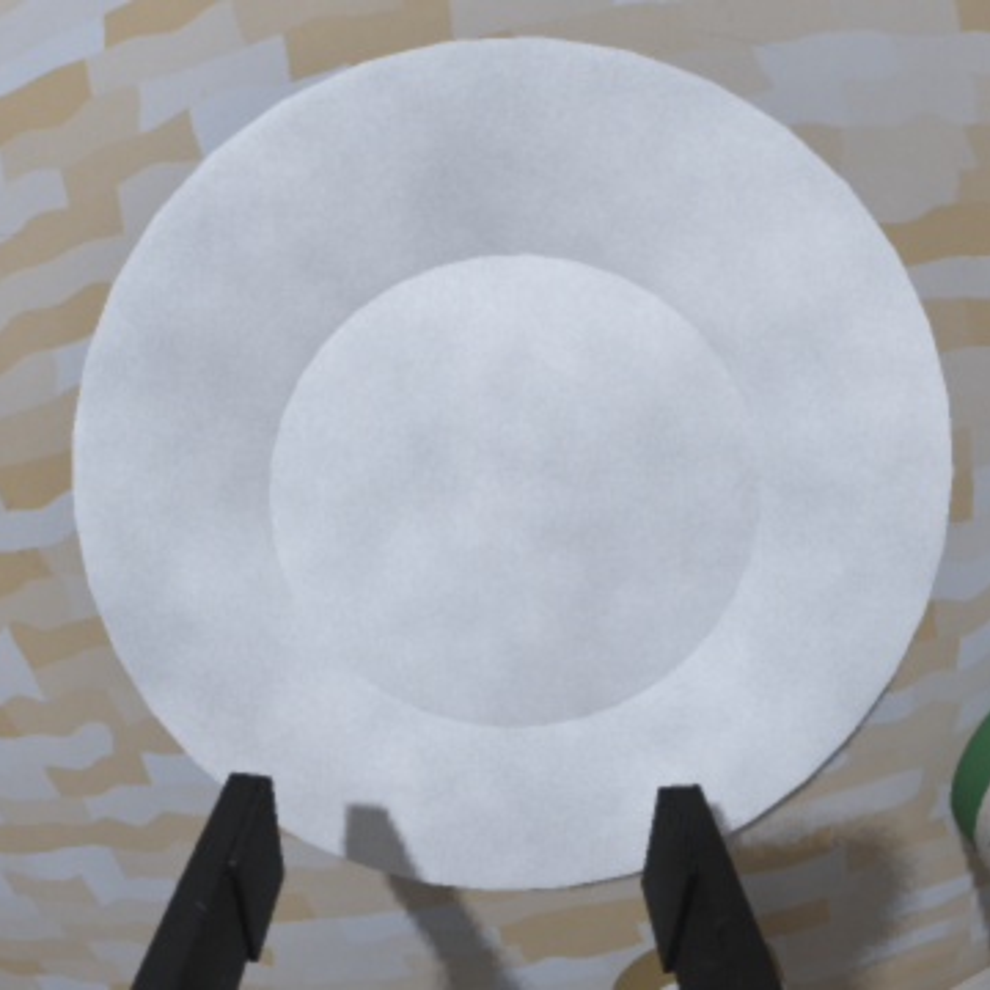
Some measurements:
**Question:** Estimate the camera's range to the plate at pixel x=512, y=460. In centimetres, please. Tell me briefly.
**Answer:** It's roughly 14.6 cm from the lens.

**Question:** how much left or right till im lined up with the plate
In centimetres, please. Tell me briefly.
**Answer:** Roughly 0.9 cm right.

**Question:** In 3D, how far are the fingertips from the spot at pixel x=70, y=873, in centimetres? Tell me briefly.
**Answer:** About 14.0 cm straight-line.

